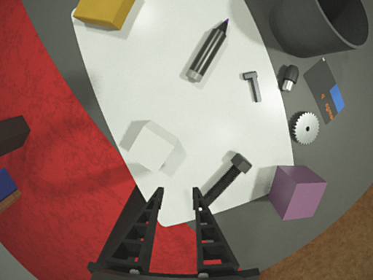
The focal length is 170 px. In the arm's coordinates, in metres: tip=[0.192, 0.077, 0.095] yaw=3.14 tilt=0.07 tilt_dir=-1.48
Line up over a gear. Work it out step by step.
Gear: pixel (301, 129)
Spot straight below the gripper: (181, 162)
Offset right in the picture: about 0.157 m
Offset up in the picture: about 0.047 m
Picture right, in the arm's axes = (cos(yaw), sin(yaw)) = (cos(3.14), sin(3.14)) = (-1.000, 0.002)
Picture up, in the arm's axes = (-sin(yaw), cos(yaw)) = (-0.002, -1.000)
Move = offset right * picture right + offset up * picture up = 0.157 * (-1.000, 0.002) + 0.047 * (-0.002, -1.000) = (-0.157, -0.047) m
Goal = tip + move = (0.192, 0.077) + (-0.157, -0.047) = (0.035, 0.030) m
Length of the move = sqrt((-0.157)^2 + (-0.047)^2) = 0.164 m
Lined up to begin with (within 0.02 m)? 0.164 >= 0.02, so no
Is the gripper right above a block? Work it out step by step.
Block: pixel (152, 147)
Spot straight below the gripper: (181, 162)
Offset right in the picture: about -0.027 m
Offset up in the picture: about 0.033 m
Picture right, in the arm's axes = (cos(yaw), sin(yaw)) = (cos(3.14), sin(3.14)) = (-1.000, 0.002)
Picture up, in the arm's axes = (-sin(yaw), cos(yaw)) = (-0.002, -1.000)
Move = offset right * picture right + offset up * picture up = -0.027 * (-1.000, 0.002) + 0.033 * (-0.002, -1.000) = (0.027, -0.033) m
Goal = tip + move = (0.192, 0.077) + (0.027, -0.033) = (0.219, 0.044) m
Length of the move = sqrt(0.027^2 + (-0.033)^2) = 0.043 m
Lined up (within 0.02 m)? 0.043 >= 0.02, so no
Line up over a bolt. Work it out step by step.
Bolt: pixel (228, 177)
Spot straight below the gripper: (181, 162)
Offset right in the picture: about 0.057 m
Offset up in the picture: about -0.012 m
Picture right, in the arm's axes = (cos(yaw), sin(yaw)) = (cos(3.14), sin(3.14)) = (-1.000, 0.002)
Picture up, in the arm's axes = (-sin(yaw), cos(yaw)) = (-0.002, -1.000)
Move = offset right * picture right + offset up * picture up = 0.057 * (-1.000, 0.002) + (-0.012) * (-0.002, -1.000) = (-0.057, 0.012) m
Goal = tip + move = (0.192, 0.077) + (-0.057, 0.012) = (0.135, 0.089) m
Length of the move = sqrt((-0.057)^2 + 0.012^2) = 0.058 m
Lined up to begin with (within 0.02 m)? 0.058 >= 0.02, so no
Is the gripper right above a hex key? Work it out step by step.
Hex key: pixel (254, 85)
Spot straight below the gripper: (181, 162)
Offset right in the picture: about 0.086 m
Offset up in the picture: about 0.098 m
Picture right, in the arm's axes = (cos(yaw), sin(yaw)) = (cos(3.14), sin(3.14)) = (-1.000, 0.002)
Picture up, in the arm's axes = (-sin(yaw), cos(yaw)) = (-0.002, -1.000)
Move = offset right * picture right + offset up * picture up = 0.086 * (-1.000, 0.002) + 0.098 * (-0.002, -1.000) = (-0.086, -0.098) m
Goal = tip + move = (0.192, 0.077) + (-0.086, -0.098) = (0.106, -0.021) m
Length of the move = sqrt((-0.086)^2 + (-0.098)^2) = 0.130 m
Lined up (within 0.02 m)? 0.130 >= 0.02, so no
